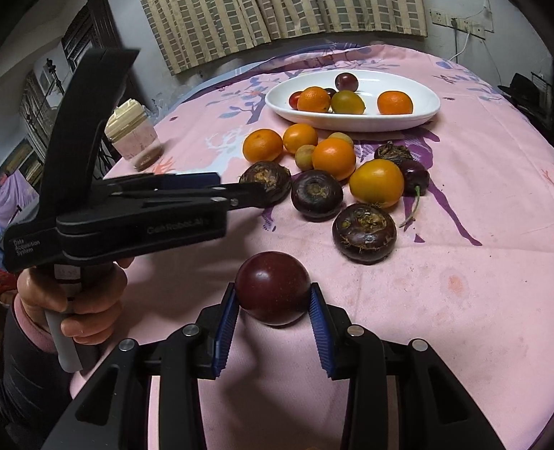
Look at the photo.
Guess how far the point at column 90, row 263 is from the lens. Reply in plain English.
From the lens, the point at column 90, row 263 is about 70 mm away.
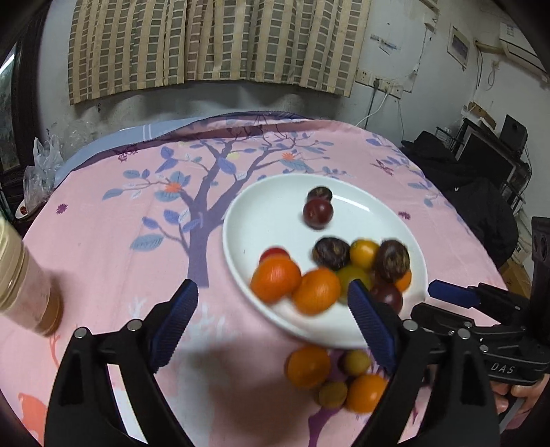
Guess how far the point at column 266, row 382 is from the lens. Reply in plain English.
From the lens, the point at column 266, row 382 is about 141 mm away.
